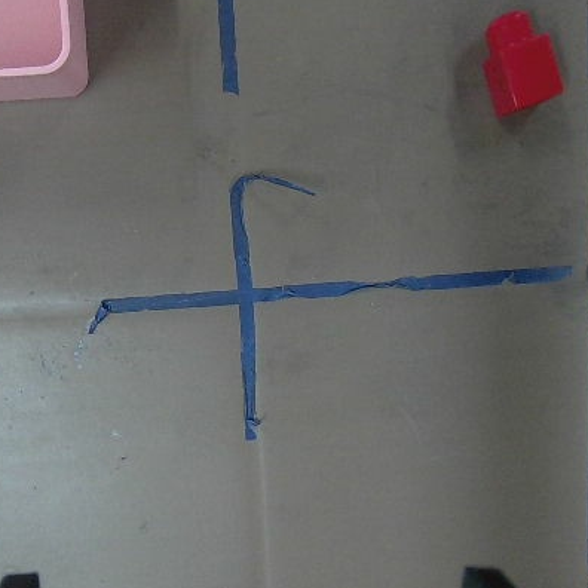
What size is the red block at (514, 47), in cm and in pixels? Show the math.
Actual span ≈ 5.9 cm
Opposite edges: (505, 15), (531, 106)
Apparent span = √((531 - 505)² + (106 - 15)²) = 95 px
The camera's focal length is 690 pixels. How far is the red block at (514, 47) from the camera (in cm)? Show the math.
Depth = focal length × actual span / apparent span = 690 × 5.9 / 95 = 42.9 cm
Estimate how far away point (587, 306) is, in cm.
46.8
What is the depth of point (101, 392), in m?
0.487
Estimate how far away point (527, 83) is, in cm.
41.8
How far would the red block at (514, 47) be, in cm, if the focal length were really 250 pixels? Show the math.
Depth = focal length × actual span / apparent span = 250 × 5.9 / 95 = 15.5 cm
